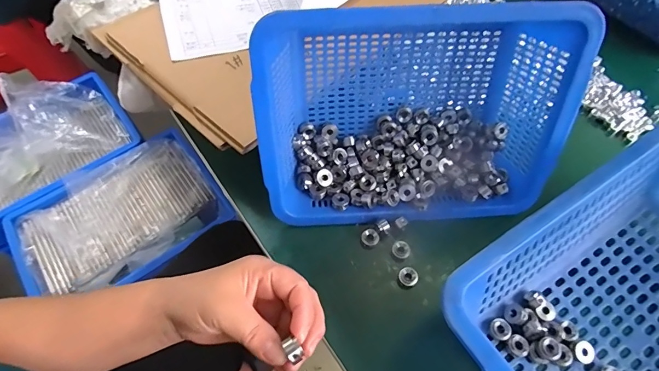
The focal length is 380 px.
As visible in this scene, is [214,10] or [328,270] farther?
[214,10]

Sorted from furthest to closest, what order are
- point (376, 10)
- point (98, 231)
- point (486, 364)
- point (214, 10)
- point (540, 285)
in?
point (98, 231)
point (214, 10)
point (540, 285)
point (376, 10)
point (486, 364)

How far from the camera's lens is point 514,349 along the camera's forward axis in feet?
1.206

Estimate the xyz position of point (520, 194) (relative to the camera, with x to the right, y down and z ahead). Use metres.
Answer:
(0.215, 0.010, 0.432)

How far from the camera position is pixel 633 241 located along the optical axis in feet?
1.401

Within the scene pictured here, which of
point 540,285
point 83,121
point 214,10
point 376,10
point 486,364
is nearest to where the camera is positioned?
point 486,364

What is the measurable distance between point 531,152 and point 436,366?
0.827 ft

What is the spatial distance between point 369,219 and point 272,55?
0.686ft

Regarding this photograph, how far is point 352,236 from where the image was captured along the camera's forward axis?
1.427 ft

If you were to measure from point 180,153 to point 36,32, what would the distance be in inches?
25.30

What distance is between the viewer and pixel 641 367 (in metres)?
0.368

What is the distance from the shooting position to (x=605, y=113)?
0.530 metres

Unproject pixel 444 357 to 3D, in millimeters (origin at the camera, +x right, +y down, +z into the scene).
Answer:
(114, 171, 380)

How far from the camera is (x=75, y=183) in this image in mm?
859

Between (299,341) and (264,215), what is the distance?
19.5 centimetres

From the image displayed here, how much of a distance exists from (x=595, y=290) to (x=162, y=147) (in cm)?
84.9

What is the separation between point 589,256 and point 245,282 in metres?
0.370

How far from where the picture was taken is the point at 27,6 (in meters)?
1.003

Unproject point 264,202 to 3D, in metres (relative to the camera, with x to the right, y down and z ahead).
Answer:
(-0.076, 0.020, 0.450)

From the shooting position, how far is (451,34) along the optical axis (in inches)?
16.34

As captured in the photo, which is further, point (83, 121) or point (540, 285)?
point (83, 121)

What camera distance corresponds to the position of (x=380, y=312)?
0.411 meters

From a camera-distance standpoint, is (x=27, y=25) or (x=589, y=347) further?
(x=27, y=25)
